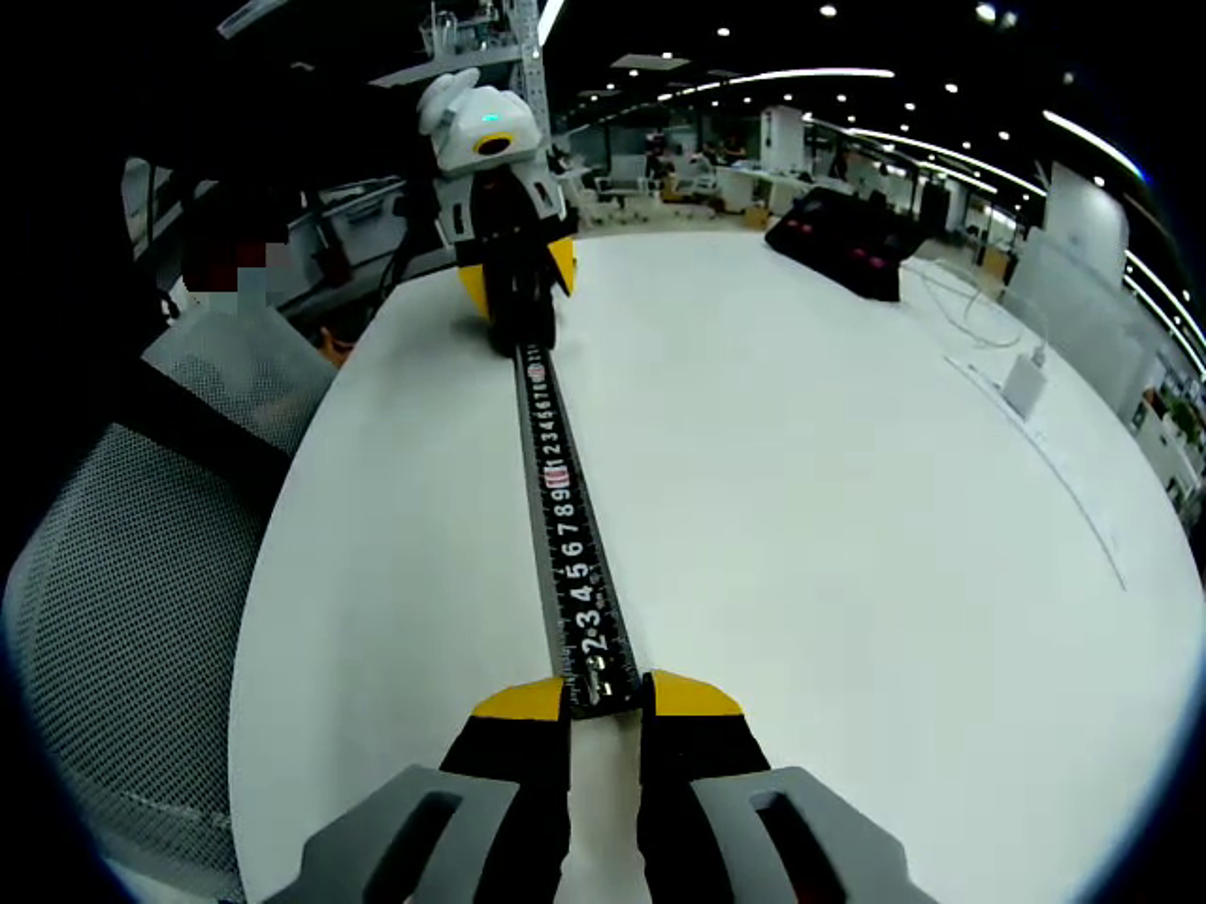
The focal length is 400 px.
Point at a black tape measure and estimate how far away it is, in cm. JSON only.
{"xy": [600, 673], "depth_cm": 11.6}
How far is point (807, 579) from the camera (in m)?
0.145
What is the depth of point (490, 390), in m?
0.250
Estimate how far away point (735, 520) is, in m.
0.168
